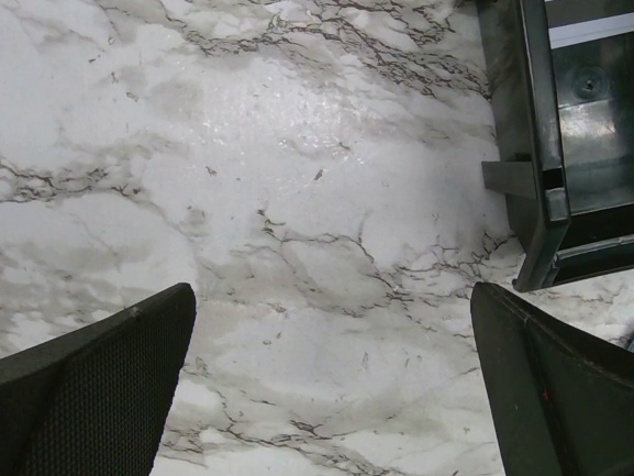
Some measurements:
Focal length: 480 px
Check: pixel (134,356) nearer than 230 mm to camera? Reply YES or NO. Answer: YES
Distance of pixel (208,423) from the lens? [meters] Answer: 0.274 m
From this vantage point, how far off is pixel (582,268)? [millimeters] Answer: 204 mm
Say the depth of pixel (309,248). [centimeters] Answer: 25.4 cm
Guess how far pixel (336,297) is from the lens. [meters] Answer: 0.257 m
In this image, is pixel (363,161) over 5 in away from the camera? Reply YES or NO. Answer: YES
